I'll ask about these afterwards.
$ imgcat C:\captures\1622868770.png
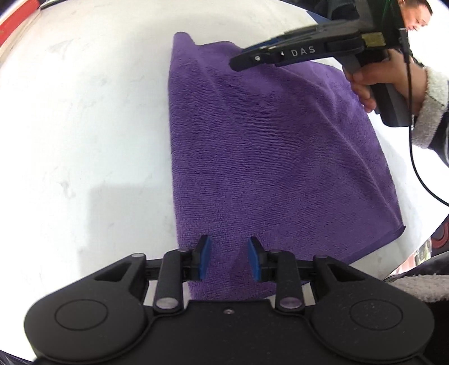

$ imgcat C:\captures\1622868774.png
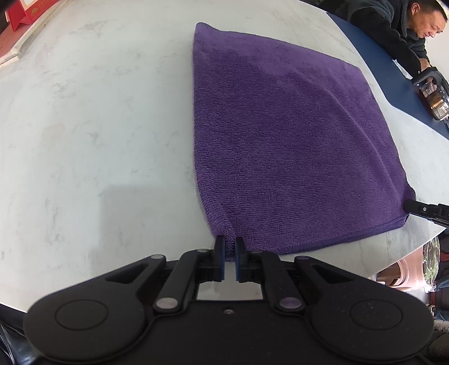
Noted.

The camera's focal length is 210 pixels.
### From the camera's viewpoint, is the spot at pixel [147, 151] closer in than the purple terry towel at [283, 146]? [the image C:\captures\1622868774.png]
Yes.

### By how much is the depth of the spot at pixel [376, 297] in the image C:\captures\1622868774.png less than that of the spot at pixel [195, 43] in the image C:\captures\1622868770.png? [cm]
18.4 cm.

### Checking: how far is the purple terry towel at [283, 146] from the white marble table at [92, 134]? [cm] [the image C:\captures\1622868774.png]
19.4 cm.

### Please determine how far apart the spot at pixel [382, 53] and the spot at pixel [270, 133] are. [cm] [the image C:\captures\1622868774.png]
64.3 cm.

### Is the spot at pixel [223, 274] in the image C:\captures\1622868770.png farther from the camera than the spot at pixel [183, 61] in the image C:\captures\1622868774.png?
No.

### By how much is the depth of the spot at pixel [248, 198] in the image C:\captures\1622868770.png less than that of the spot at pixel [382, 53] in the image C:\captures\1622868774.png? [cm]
24.8 cm.

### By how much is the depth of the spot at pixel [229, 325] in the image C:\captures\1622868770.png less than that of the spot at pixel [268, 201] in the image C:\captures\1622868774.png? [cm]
13.7 cm.

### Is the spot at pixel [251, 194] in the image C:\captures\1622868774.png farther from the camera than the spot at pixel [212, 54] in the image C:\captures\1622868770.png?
No.

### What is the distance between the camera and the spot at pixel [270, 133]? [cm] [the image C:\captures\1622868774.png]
20.8 cm.

